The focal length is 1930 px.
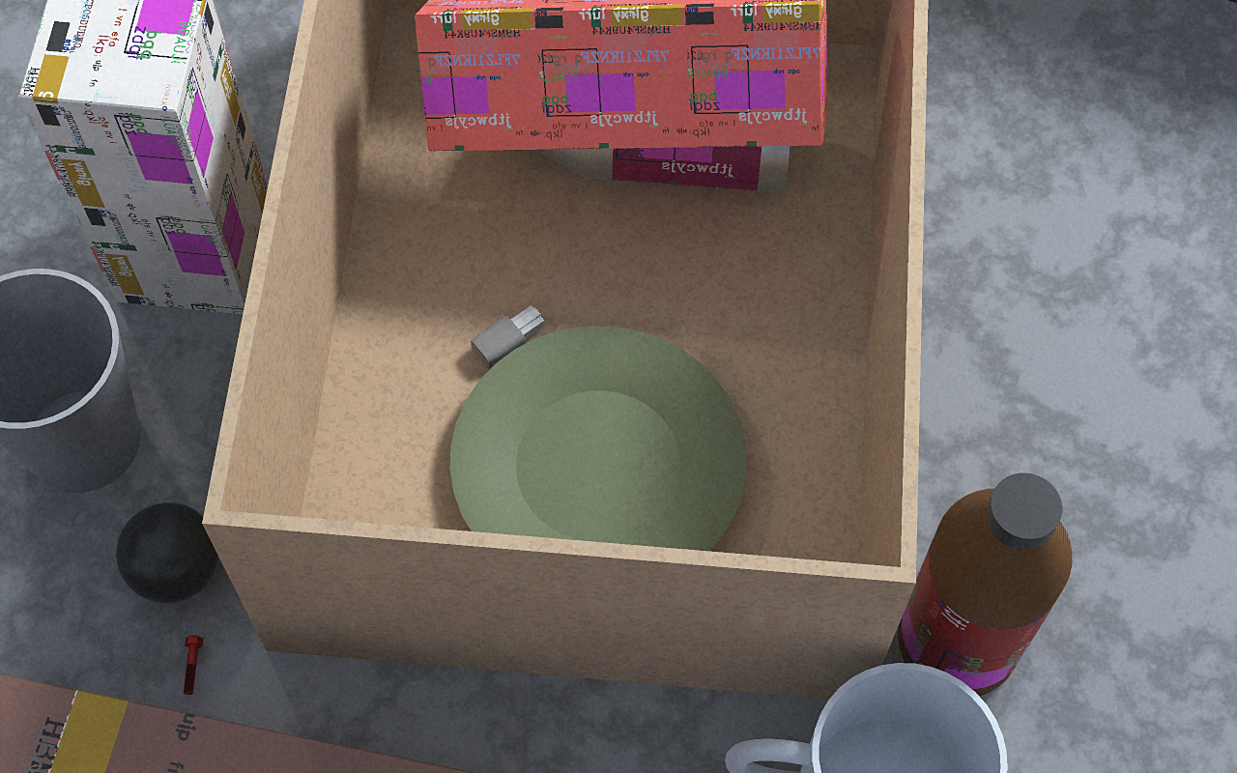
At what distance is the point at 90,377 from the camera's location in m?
1.013

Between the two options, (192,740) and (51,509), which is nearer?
(192,740)

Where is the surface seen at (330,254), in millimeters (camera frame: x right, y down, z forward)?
(-152, -69, 1017)

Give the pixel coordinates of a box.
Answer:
(150,147)

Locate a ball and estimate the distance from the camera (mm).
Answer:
(166, 553), 938 mm

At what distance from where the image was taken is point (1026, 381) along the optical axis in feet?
3.395

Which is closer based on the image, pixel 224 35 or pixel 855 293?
pixel 855 293

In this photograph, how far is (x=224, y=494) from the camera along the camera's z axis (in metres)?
0.823

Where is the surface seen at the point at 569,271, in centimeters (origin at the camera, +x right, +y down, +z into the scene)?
(-2.7, -6.3, 106.0)

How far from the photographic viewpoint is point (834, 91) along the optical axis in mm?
1112

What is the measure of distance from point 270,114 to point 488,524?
291mm

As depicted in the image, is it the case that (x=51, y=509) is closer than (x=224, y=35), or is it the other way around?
(x=51, y=509)

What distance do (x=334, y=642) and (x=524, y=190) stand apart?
0.285 meters

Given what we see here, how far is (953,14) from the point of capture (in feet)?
3.741

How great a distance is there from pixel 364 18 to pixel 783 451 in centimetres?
33.0

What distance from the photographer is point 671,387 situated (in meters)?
1.017

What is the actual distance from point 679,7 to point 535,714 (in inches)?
13.94

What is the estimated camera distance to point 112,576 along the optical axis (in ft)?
3.227

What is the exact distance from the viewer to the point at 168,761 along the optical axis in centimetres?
88.8
